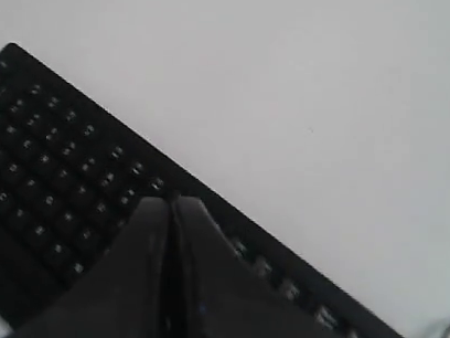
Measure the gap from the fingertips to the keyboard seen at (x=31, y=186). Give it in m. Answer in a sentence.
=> Right now, the keyboard seen at (x=31, y=186) is 0.281 metres from the gripper tips.
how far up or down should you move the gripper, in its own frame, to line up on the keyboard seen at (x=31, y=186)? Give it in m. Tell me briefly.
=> The gripper should go 0.108 metres down.
